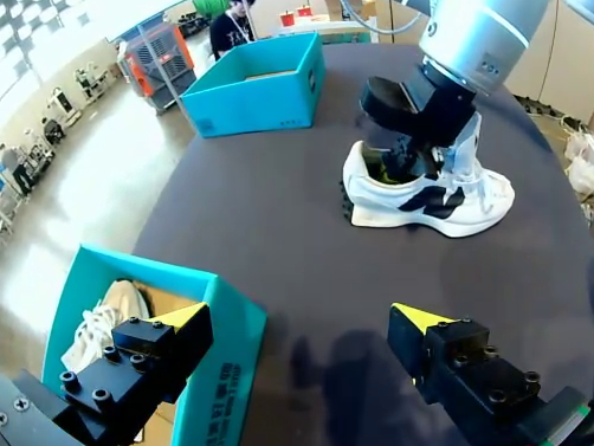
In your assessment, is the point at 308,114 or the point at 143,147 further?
the point at 143,147

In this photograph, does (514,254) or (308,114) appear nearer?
(514,254)

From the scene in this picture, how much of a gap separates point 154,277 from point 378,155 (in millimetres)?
348

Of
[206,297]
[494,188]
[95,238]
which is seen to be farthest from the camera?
[95,238]

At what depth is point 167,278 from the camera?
10.65 inches

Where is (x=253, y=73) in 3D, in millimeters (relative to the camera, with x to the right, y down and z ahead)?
(-160, -540, 786)

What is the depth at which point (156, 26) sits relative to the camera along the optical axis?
196.2 cm

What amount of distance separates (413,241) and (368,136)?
25.5 centimetres

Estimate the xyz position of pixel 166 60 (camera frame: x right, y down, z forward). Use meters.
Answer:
(-1.626, -1.968, 2.288)

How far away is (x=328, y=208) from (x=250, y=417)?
13.35 inches

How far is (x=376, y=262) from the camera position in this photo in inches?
13.39

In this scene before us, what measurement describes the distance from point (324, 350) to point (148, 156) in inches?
105.75

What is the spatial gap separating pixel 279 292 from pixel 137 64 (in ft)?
10.56

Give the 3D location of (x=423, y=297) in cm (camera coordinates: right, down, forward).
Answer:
(16.8, 10.2, 29.6)

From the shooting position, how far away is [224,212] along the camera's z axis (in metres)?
0.45

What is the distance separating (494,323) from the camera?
244 millimetres

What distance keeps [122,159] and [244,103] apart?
2.82m

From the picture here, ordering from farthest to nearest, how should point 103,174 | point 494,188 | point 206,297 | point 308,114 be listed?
point 103,174, point 308,114, point 494,188, point 206,297

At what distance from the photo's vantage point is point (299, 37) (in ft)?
2.10

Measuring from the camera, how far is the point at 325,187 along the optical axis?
43.5 centimetres

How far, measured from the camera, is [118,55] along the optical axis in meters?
2.05

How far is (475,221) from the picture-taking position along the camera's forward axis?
0.967 ft

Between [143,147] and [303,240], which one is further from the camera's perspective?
[143,147]
